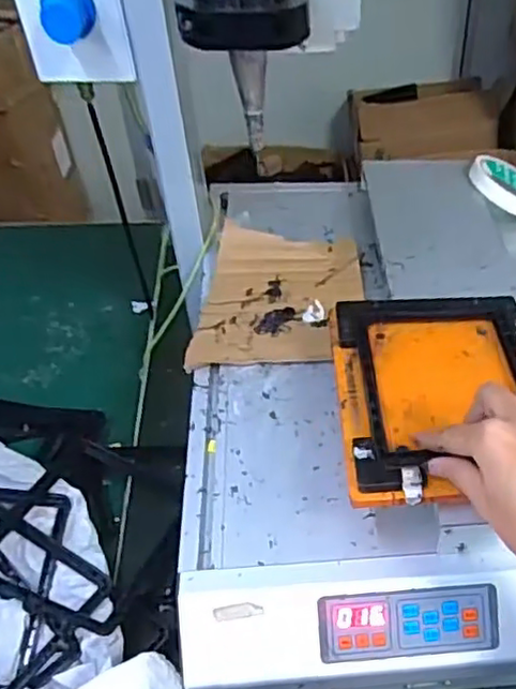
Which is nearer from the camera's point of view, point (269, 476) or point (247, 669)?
point (247, 669)

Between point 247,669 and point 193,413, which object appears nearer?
point 247,669

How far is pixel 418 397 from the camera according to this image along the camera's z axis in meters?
0.461

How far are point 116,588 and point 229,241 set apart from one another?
0.340 metres

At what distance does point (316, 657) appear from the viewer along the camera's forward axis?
0.392 meters

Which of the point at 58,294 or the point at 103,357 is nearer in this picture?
the point at 103,357

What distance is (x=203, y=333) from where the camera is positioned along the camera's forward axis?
602 millimetres

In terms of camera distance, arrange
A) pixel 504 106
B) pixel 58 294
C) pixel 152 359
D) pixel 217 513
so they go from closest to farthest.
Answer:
pixel 217 513, pixel 152 359, pixel 58 294, pixel 504 106

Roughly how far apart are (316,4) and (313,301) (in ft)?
0.704

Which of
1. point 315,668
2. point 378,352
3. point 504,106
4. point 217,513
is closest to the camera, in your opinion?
point 315,668

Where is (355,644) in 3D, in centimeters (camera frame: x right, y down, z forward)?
(6.0, 19.0, 39.1)

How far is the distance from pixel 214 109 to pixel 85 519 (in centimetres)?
179.5

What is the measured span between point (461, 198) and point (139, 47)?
318 mm

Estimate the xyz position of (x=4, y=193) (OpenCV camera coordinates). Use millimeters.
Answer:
(-621, -349, 1965)

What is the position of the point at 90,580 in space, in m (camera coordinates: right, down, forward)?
(-0.133, 0.188, 0.528)

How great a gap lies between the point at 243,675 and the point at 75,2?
0.497 metres

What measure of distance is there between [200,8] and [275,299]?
233 millimetres

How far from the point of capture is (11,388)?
778mm

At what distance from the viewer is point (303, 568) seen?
413 millimetres

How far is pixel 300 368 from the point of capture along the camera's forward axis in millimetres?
565

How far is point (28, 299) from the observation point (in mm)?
906

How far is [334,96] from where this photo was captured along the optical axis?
2.195 m

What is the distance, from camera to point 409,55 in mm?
2090
